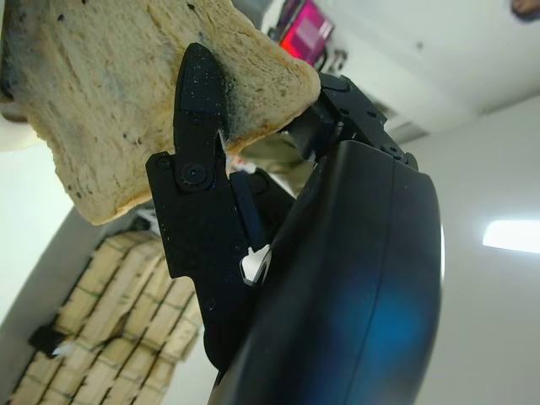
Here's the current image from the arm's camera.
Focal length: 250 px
What's the camera depth reading for the spot at (206, 209)?
0.07m
Estimate the camera's range to the spot at (498, 177).
2.27m
What is the distance between the spot at (134, 321) and the spot at (498, 177), measured point to point?
3.69m
How far from the camera would you say the spot at (526, 140) is?
2.21m
